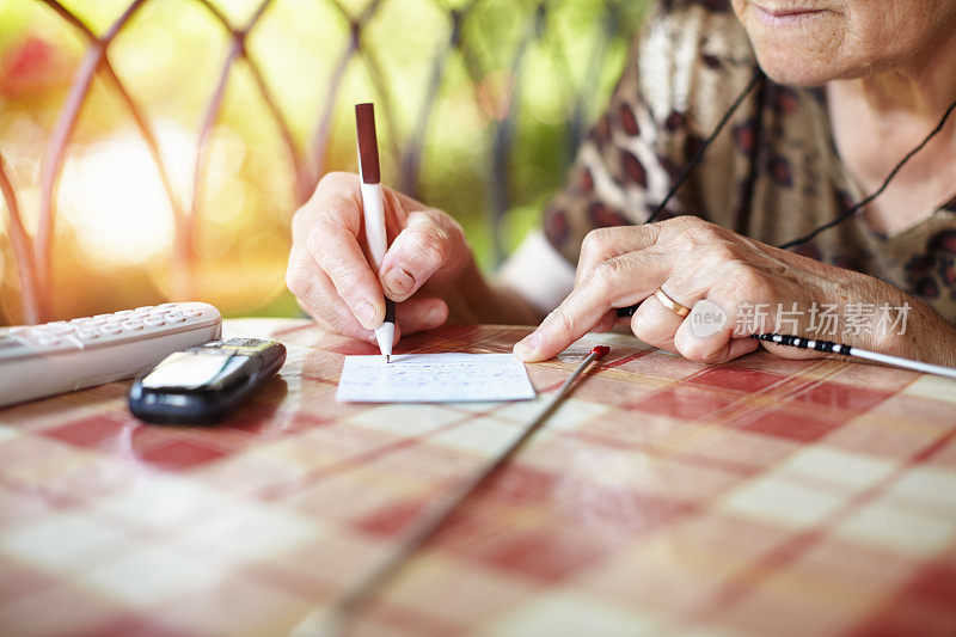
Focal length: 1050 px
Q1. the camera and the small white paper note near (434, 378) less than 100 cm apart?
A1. yes

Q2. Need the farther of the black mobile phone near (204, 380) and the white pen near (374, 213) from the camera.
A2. the white pen

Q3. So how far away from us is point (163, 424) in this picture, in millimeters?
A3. 463 mm

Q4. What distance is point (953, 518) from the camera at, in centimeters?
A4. 38.7 cm

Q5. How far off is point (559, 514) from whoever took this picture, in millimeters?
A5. 389 mm

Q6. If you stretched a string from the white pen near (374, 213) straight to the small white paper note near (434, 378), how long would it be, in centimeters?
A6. 11.1 cm

